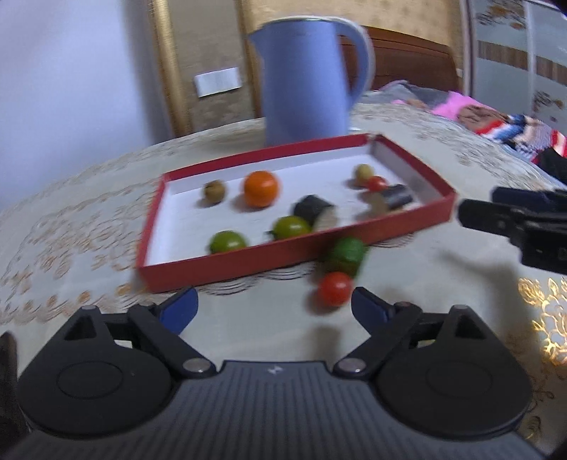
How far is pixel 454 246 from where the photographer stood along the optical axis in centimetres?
21.1

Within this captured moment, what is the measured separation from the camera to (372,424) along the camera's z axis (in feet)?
0.130

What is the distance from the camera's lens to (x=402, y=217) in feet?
0.700

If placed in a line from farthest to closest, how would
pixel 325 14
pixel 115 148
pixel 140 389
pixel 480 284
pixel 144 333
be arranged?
pixel 325 14, pixel 115 148, pixel 480 284, pixel 144 333, pixel 140 389

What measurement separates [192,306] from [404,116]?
2.151ft

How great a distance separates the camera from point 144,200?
0.356 meters

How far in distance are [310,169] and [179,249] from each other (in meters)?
0.207

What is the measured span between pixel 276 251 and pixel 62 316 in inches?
8.97

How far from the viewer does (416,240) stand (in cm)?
22.7

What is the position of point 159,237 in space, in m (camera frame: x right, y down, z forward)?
(-0.122, 0.013, 0.260)

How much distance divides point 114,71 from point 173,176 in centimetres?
80.2

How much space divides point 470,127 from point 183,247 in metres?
1.543

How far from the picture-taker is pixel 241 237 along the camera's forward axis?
0.718 ft

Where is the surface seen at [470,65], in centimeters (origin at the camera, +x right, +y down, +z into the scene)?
(227.9, -185.0, 199.9)

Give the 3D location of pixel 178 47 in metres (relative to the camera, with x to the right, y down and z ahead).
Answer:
(-0.352, -0.648, 0.758)

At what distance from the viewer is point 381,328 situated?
7.8 centimetres

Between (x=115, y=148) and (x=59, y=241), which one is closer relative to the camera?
(x=59, y=241)

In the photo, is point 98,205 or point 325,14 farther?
point 325,14

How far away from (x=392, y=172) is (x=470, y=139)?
0.299 m

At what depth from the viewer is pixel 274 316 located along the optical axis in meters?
0.185

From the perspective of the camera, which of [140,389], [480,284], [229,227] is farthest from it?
[229,227]

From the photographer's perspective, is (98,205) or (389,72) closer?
(98,205)

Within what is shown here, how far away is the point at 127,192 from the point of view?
0.392 meters
